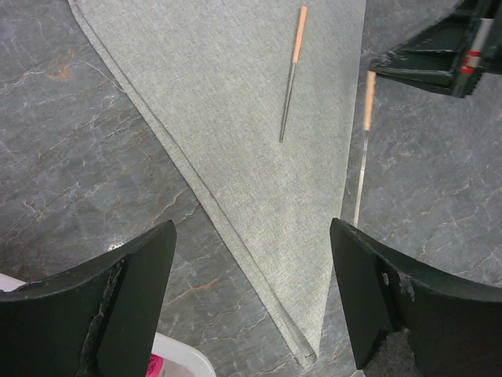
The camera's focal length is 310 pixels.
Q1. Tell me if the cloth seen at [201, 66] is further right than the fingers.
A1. no

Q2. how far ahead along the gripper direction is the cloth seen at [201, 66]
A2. 0.254 metres

